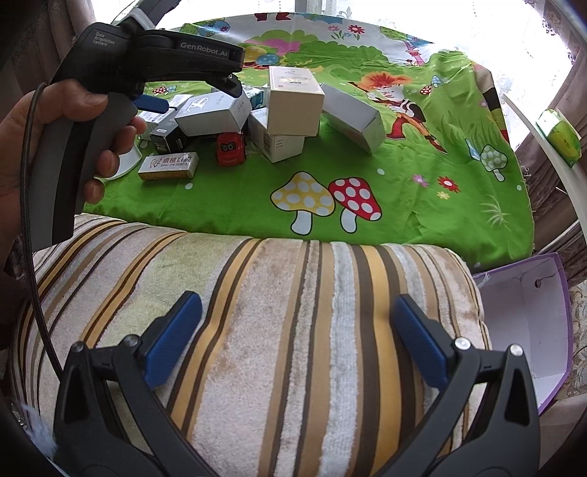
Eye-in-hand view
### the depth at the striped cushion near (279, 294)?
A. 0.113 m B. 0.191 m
A

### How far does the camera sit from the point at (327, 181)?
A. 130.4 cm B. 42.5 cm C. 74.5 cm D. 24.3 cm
D

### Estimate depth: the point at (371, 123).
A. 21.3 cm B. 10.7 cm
A

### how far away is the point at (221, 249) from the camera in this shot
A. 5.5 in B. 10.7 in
A

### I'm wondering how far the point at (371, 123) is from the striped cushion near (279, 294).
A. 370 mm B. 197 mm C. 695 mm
B

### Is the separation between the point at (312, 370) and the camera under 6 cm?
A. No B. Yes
A

